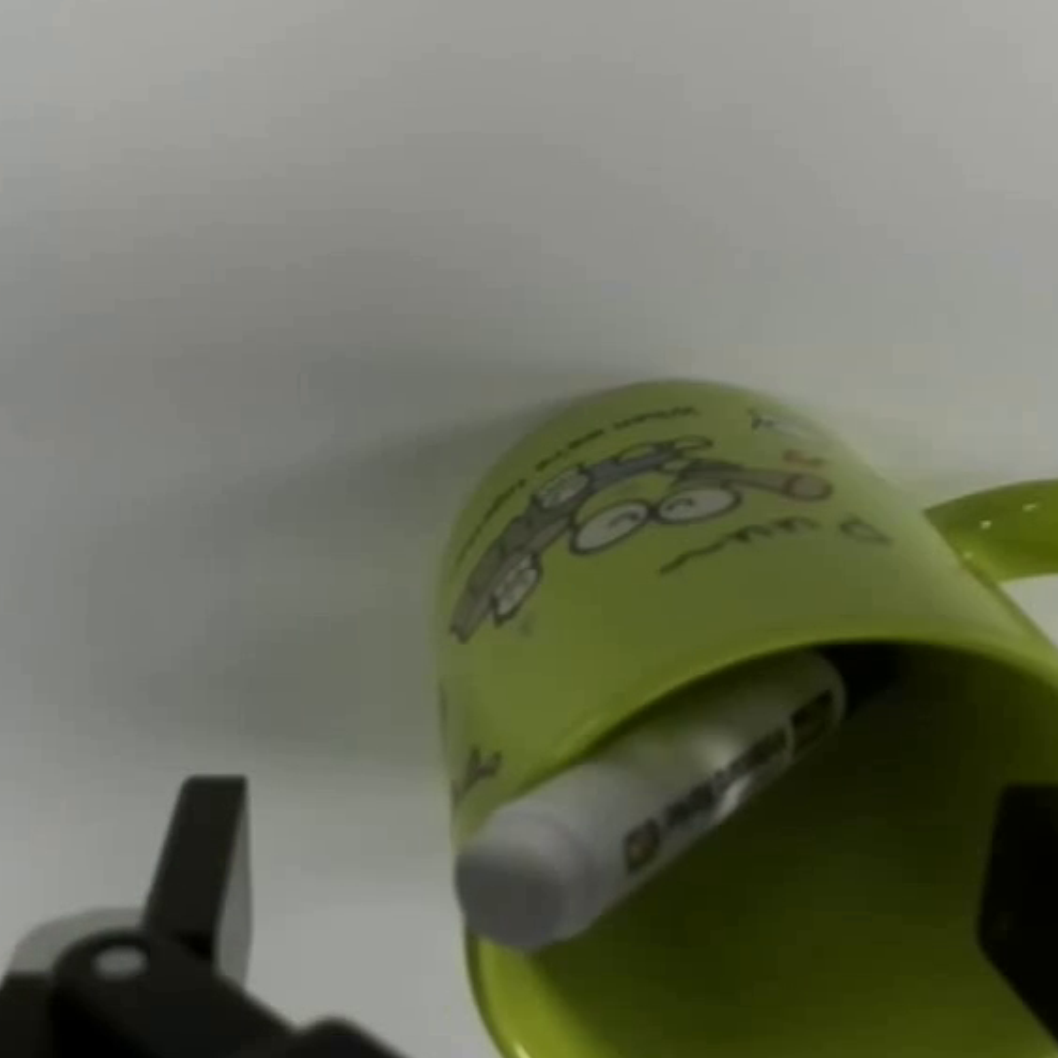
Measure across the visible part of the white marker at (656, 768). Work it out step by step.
True span: about 1.5 cm
Endpoints: (626, 729), (706, 833)
Apparent span = sqrt((706 - 626)^2 + (833 - 729)^2) = 131 px
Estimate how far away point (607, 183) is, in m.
0.22
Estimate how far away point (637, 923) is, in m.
0.22
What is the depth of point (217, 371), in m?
0.23
